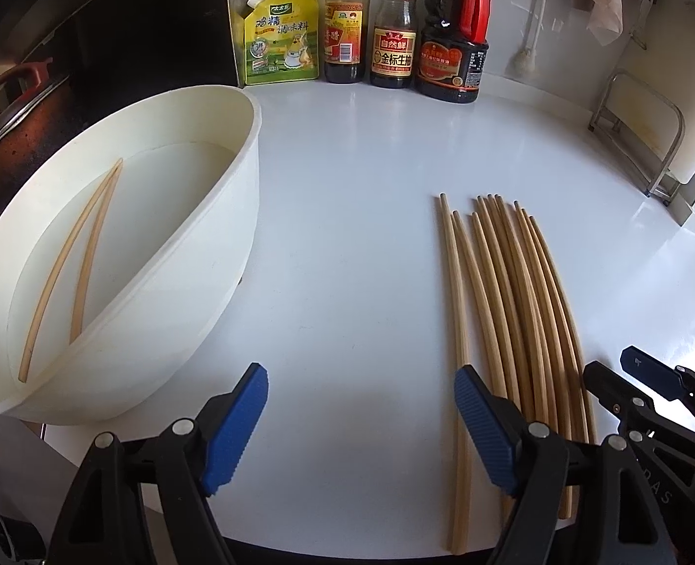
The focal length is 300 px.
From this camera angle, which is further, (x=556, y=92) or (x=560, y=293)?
(x=556, y=92)

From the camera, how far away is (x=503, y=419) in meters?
0.073

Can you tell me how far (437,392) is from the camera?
140 mm

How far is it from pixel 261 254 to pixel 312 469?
132mm

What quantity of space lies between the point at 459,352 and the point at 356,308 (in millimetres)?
62

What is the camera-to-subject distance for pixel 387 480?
115mm

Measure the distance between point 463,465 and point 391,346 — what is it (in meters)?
0.074

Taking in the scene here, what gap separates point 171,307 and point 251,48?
484mm

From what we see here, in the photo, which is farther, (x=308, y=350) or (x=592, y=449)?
(x=308, y=350)

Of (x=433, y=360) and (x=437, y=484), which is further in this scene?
(x=433, y=360)

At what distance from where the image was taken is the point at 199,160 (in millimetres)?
219

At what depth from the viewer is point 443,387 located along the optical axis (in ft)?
0.465

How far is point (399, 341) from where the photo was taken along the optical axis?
15.7 centimetres

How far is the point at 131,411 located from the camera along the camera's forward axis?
12.7cm

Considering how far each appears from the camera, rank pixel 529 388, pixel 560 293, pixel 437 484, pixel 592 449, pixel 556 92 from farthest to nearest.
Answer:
1. pixel 556 92
2. pixel 560 293
3. pixel 529 388
4. pixel 437 484
5. pixel 592 449

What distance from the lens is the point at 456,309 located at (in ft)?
0.544

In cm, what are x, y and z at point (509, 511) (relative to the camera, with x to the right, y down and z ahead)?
(7.7, 11.2, 9.8)

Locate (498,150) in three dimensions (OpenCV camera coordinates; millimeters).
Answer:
(167, -150, 283)

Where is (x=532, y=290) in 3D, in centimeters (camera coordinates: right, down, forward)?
(12.2, 0.5, 17.1)

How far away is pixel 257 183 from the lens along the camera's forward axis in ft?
0.521

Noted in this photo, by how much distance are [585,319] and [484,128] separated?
0.271m

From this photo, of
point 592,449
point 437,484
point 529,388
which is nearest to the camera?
point 592,449

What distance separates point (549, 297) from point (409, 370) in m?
0.115
